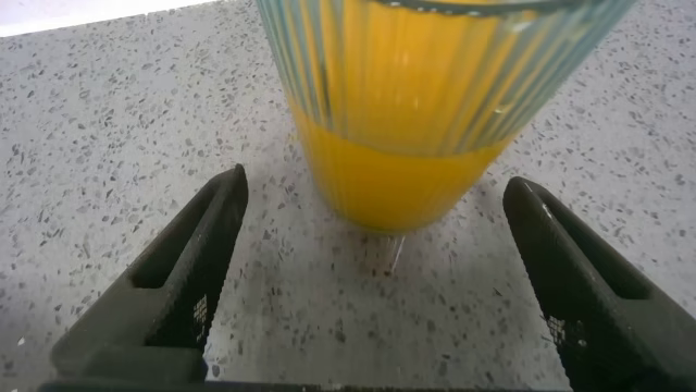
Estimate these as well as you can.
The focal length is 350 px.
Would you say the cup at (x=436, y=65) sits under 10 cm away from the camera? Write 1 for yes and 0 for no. 1
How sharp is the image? Slightly soft and blurry
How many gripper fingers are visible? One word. Two
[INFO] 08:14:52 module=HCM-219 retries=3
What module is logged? The logged module is HCM-219.
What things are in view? A ribbed cup-like object with yellow in it, two dark gripper fingers and a speckled surface.
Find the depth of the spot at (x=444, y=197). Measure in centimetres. 11.9
